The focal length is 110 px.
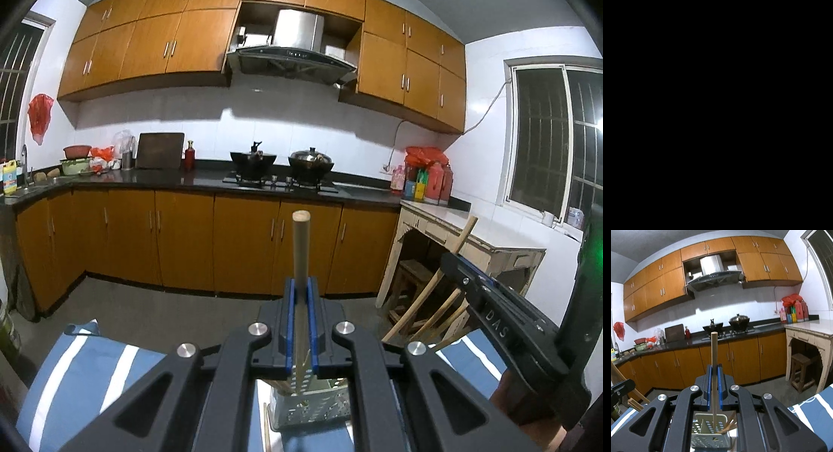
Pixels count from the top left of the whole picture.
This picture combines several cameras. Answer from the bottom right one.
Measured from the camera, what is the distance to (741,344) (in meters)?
1.29

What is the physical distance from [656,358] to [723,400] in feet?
5.61

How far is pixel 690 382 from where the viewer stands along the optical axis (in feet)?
4.78

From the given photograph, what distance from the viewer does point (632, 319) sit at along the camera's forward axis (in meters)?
1.62

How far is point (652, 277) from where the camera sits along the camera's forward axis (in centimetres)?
135.4

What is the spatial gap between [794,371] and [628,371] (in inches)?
92.48

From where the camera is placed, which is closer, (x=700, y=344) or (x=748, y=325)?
(x=700, y=344)

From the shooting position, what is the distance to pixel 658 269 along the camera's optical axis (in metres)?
1.32

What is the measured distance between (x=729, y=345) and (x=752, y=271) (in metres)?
1.15

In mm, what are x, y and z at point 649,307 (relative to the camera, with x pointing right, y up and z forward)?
(-1262, 592, 1471)

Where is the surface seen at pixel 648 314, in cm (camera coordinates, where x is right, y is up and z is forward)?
(-151.1, 56.1, 175.2)

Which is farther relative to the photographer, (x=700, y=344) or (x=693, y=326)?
(x=693, y=326)

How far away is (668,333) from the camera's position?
1863 millimetres

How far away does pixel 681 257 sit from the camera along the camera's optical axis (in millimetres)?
1270

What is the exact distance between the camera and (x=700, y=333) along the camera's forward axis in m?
1.86

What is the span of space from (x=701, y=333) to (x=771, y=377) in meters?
1.39
